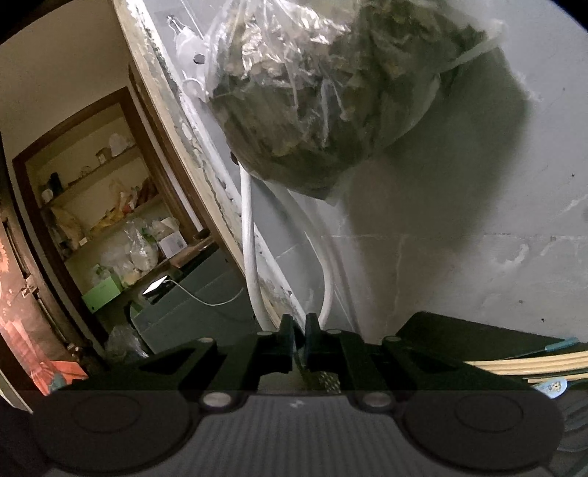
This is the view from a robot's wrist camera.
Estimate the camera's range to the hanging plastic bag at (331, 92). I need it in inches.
Estimated at 6.2 in.
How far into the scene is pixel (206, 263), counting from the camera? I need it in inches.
That's 34.0 in.
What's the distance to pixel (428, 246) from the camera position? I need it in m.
Looks like 0.335 m.
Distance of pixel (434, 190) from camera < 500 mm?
yes
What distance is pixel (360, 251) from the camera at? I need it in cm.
Approximately 46.3 cm.
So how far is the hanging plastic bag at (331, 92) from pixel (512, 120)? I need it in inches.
It's about 6.6 in.
